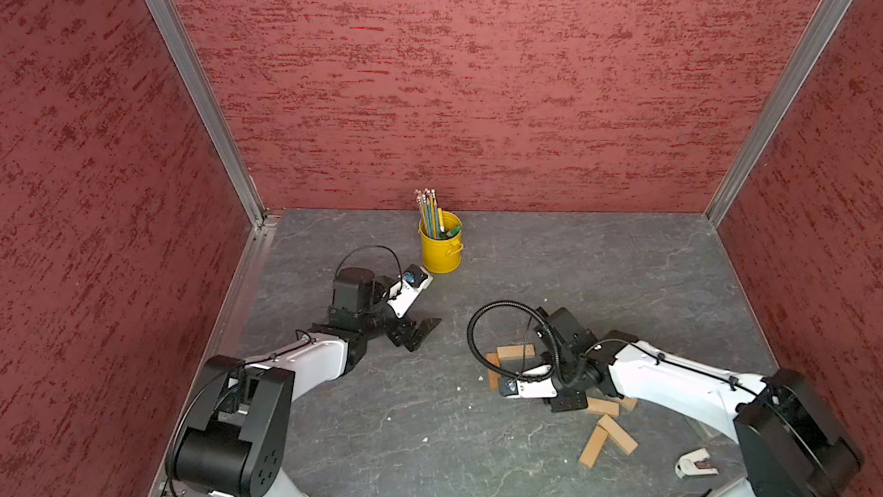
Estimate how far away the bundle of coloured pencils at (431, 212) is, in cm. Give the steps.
Real size ≈ 11.3 cm
Edge pixels: (426, 187), (436, 238)
Size in the image = sqrt((436 - 426)^2 + (238 - 187)^2) = 52 px
Focal length ≈ 480 px
Depth = focal length * real size / size in the image = 480 * 11.3 / 52 = 104.3 cm
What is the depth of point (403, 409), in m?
0.911
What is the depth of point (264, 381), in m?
0.488
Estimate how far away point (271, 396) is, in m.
0.482
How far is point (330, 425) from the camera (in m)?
0.889
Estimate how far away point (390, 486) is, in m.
0.826
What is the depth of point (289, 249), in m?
1.161
